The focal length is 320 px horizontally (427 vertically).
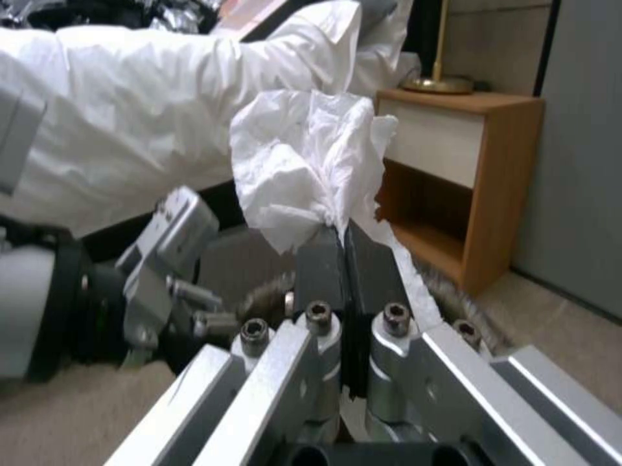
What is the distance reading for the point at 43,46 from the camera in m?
0.585

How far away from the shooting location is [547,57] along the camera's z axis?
0.941 metres

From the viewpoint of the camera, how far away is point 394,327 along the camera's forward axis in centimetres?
8.8

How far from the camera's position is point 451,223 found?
1267 millimetres

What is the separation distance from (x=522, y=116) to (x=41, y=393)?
133.5cm

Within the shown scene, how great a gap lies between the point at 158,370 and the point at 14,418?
0.282 metres

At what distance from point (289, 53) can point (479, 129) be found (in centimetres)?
51.7

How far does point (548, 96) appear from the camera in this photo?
959mm

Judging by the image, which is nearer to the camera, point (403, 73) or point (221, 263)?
point (221, 263)

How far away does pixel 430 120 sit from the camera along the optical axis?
36.55 inches

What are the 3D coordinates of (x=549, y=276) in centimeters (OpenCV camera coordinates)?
(83.0, 11.1, 108.3)

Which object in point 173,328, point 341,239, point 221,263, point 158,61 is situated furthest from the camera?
point 221,263

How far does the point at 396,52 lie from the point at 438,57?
0.141 meters

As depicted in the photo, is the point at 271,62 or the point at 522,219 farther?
the point at 522,219

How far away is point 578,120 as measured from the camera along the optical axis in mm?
914

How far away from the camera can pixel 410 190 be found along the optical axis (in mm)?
1286

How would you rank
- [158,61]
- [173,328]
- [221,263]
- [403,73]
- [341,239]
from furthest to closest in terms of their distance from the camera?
[403,73] > [221,263] > [158,61] > [173,328] > [341,239]

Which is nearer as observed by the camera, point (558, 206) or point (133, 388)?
point (133, 388)

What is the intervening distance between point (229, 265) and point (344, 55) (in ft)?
1.769

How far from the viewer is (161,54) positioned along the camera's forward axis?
2.214ft

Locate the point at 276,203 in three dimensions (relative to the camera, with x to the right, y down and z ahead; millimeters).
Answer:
(-16, -10, 144)

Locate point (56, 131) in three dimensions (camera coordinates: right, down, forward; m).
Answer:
(-0.487, -0.147, 0.592)

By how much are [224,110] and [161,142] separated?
15.5 centimetres
